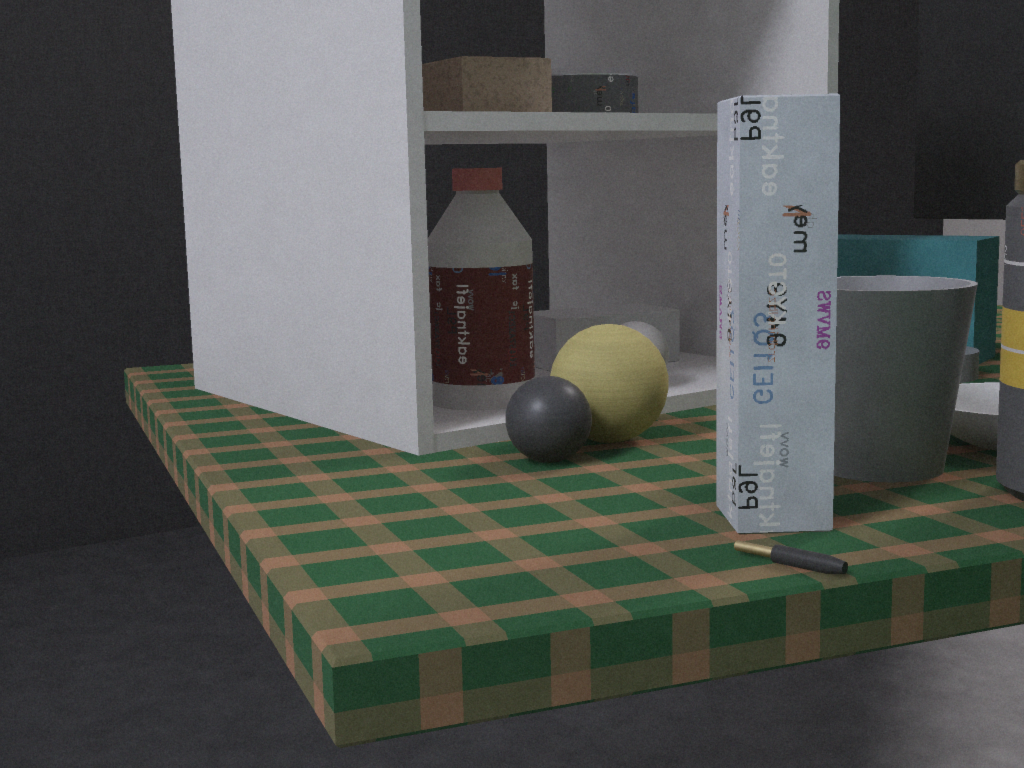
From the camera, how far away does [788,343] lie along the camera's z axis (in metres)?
0.533

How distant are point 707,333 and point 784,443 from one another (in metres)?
0.450

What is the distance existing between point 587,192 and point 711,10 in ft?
0.630

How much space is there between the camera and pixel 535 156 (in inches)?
143.37

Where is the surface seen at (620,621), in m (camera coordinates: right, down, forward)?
(0.037, 0.081, 0.450)

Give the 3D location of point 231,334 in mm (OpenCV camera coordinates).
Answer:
(-189, -33, 891)

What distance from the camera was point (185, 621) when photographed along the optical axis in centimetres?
254.6

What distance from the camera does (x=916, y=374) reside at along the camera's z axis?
0.612 metres

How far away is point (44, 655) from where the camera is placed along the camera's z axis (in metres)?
2.381

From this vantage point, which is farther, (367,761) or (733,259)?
(367,761)

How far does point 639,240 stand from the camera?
1033mm

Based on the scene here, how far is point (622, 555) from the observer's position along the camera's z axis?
52.0 cm

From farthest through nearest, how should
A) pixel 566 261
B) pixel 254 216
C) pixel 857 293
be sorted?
pixel 566 261, pixel 254 216, pixel 857 293

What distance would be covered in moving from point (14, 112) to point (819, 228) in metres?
2.708

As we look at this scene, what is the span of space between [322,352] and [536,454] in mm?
179

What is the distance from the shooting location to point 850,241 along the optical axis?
1.005 metres

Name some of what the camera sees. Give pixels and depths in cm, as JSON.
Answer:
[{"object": "ball", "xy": [548, 419], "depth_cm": 66.2}, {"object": "plug", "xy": [796, 557], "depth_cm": 49.5}]

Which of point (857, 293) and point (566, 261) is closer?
point (857, 293)
